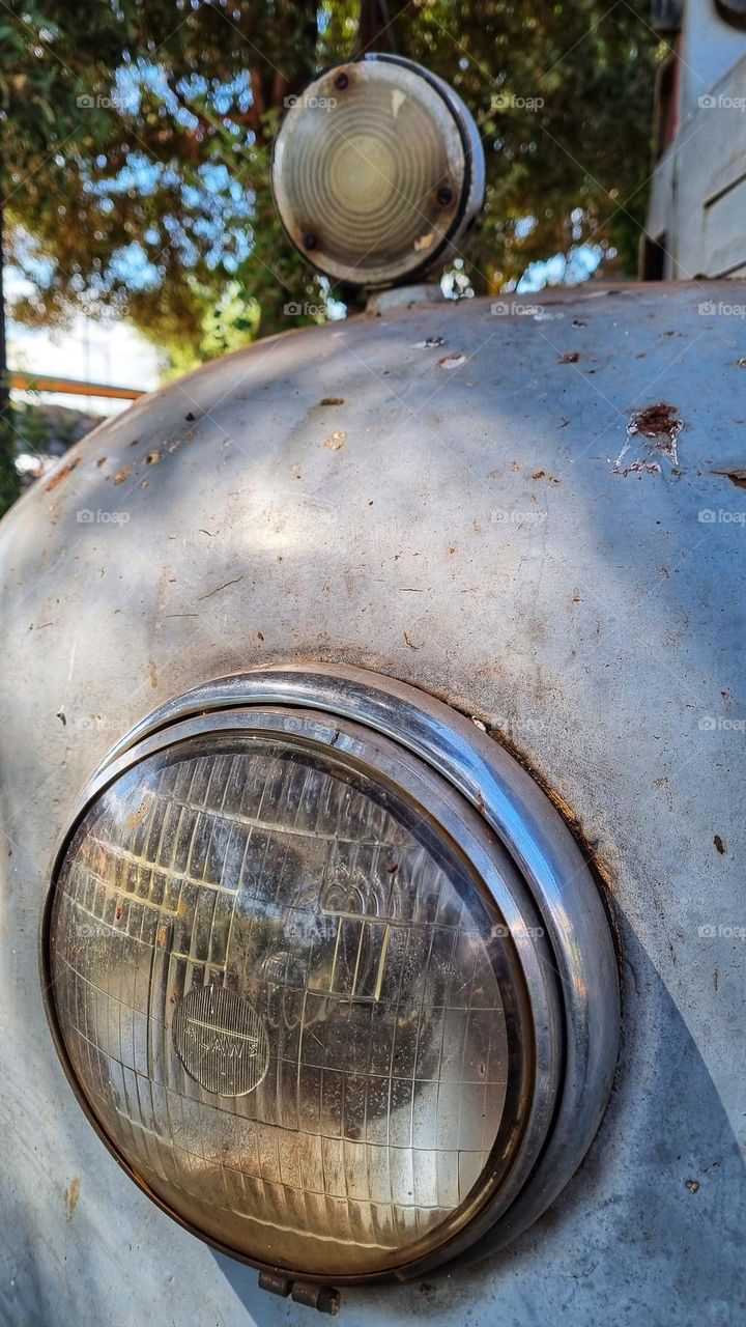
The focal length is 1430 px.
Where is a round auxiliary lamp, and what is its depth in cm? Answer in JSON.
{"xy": [378, 171], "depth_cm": 65.5}
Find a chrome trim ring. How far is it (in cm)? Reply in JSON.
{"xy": [532, 892], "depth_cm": 43.3}
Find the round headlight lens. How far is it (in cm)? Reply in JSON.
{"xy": [289, 1000], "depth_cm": 43.1}
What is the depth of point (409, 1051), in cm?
42.4
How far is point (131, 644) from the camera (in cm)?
55.2
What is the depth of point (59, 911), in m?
0.497
